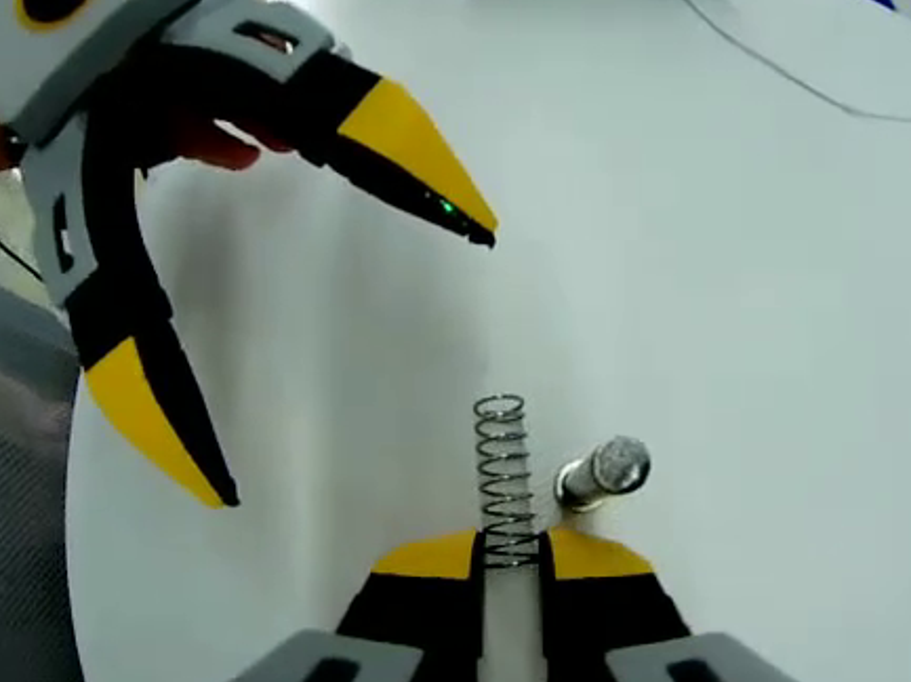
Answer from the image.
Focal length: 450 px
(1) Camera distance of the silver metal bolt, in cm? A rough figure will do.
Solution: 8
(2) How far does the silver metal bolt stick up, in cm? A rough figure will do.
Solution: 6
